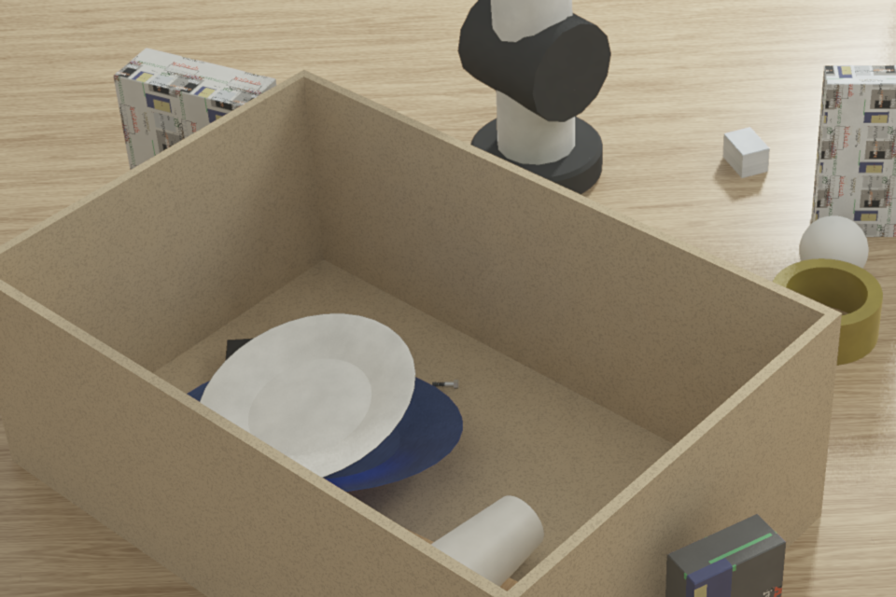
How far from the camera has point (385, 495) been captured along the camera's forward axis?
1.672 metres

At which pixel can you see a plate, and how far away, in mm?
(317,388), 1645 mm

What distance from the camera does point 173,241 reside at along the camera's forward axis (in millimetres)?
1769

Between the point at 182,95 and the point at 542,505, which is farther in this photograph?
the point at 182,95

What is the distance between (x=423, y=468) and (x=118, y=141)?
73.4 centimetres

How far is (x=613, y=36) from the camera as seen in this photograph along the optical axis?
7.478ft

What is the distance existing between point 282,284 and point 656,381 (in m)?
0.429

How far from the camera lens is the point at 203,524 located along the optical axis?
152.9cm

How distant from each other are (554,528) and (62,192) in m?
0.743

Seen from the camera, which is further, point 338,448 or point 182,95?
point 182,95

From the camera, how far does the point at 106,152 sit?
213.3cm

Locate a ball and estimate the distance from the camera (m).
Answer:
[834, 241], 1.840 m

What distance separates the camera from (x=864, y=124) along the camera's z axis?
1.859m

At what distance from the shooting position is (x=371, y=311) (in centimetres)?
187.9

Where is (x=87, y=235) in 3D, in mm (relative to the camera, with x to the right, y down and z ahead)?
(-317, -55, 1682)

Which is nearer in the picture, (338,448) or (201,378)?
(338,448)

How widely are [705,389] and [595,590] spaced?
33.0 cm

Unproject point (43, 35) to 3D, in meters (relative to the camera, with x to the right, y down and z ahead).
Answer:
(-0.495, -0.322, 2.346)

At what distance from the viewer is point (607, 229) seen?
162.5 centimetres
